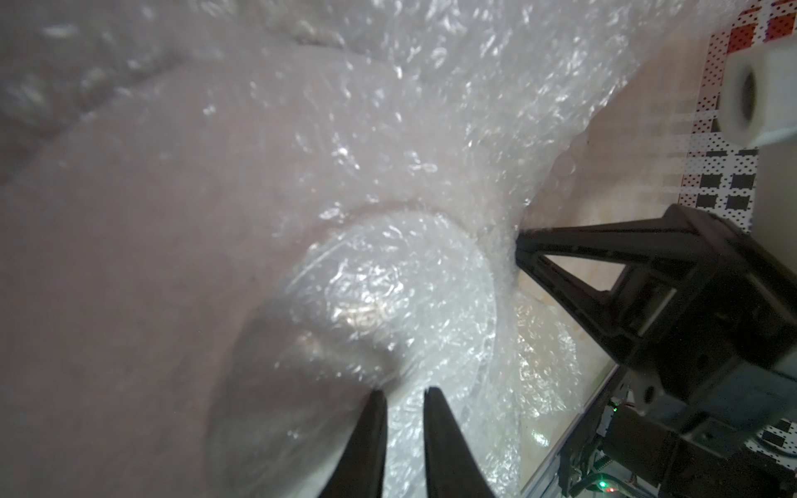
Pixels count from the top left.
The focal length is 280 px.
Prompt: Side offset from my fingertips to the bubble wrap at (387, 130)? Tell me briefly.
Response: Close to 0.4 centimetres to the left.

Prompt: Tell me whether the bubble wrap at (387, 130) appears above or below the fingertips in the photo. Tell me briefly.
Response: The bubble wrap at (387, 130) appears above the fingertips in the photo.

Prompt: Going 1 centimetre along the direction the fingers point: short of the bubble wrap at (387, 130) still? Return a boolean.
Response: true

